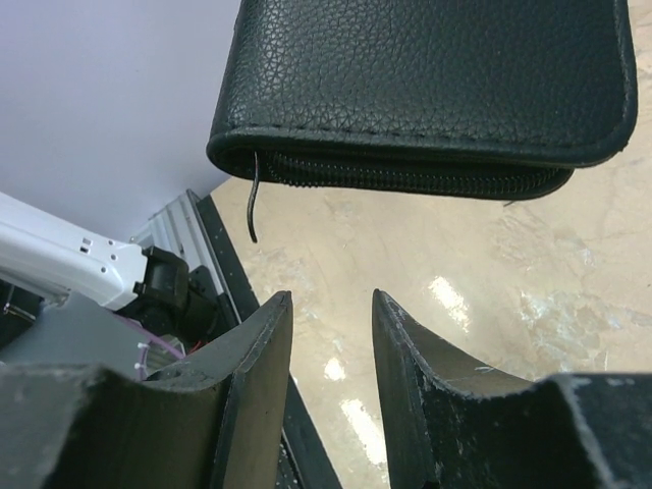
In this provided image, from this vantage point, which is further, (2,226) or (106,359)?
(106,359)

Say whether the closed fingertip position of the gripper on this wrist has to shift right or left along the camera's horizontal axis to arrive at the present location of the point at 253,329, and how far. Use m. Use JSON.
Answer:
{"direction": "left", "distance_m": 0.019}

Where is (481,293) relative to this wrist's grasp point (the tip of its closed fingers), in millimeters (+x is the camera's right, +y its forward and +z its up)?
(165, 294, -30)

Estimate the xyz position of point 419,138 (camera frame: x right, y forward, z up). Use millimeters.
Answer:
(19, 92, 26)

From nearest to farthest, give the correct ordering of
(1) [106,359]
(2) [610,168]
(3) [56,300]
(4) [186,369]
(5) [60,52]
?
(4) [186,369]
(2) [610,168]
(5) [60,52]
(1) [106,359]
(3) [56,300]

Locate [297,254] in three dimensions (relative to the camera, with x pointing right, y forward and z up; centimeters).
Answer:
(-5.2, 57.8, -0.5)

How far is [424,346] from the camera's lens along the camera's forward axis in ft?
0.297

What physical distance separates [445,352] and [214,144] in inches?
3.02

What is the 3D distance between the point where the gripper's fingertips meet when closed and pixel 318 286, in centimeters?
38.8

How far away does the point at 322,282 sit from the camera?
535 millimetres

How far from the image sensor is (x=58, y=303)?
2.432 ft

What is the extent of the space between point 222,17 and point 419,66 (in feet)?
2.008

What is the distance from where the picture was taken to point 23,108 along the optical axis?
1.814ft

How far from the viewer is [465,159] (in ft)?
0.305

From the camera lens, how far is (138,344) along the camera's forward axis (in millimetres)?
600

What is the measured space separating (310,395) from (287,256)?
205 mm

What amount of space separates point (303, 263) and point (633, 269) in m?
0.382

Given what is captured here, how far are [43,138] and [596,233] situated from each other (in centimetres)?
74.7

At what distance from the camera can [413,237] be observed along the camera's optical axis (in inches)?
20.25

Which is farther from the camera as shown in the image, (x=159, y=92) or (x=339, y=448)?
(x=159, y=92)

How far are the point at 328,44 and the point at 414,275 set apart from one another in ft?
1.333

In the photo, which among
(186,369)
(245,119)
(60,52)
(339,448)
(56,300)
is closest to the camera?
(186,369)

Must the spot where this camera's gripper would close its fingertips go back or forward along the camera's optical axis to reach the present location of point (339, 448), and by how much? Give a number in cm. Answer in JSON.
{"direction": "forward", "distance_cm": 27.0}

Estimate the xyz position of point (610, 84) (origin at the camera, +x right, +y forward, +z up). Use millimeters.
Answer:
(64, 91, 38)

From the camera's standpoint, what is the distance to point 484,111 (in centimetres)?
9.2

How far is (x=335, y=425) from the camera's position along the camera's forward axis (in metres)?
0.433

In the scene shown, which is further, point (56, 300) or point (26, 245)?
point (56, 300)
